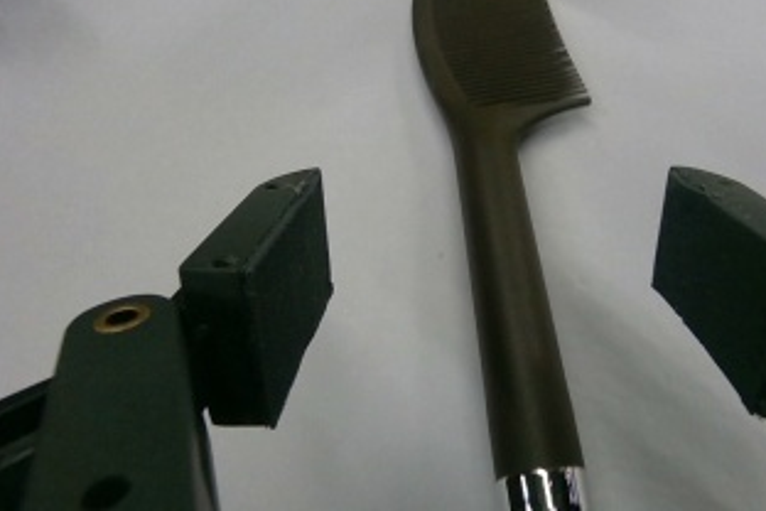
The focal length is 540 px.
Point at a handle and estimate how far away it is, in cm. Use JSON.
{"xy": [533, 436], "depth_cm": 11.3}
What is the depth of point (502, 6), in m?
0.200
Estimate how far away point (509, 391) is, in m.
0.119
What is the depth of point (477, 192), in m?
0.151
